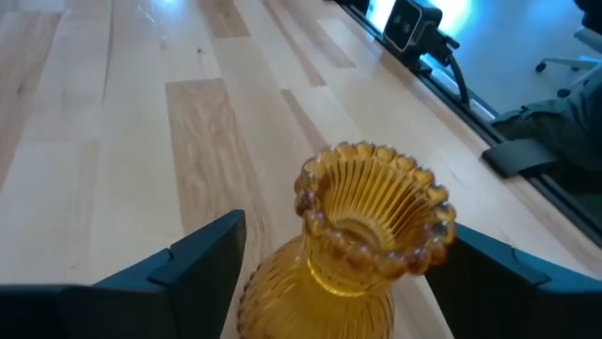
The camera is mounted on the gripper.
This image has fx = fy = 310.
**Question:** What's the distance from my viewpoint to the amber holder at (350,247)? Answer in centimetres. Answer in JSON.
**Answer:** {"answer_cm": 6.4}

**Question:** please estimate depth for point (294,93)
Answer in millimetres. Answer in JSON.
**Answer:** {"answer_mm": 268}

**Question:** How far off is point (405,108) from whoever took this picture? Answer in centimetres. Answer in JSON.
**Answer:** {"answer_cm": 27.4}

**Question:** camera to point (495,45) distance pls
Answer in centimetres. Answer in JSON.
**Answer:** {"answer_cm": 233.6}

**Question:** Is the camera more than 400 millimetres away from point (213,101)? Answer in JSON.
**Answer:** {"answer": false}

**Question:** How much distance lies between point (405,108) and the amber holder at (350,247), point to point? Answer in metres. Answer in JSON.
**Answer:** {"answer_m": 0.238}

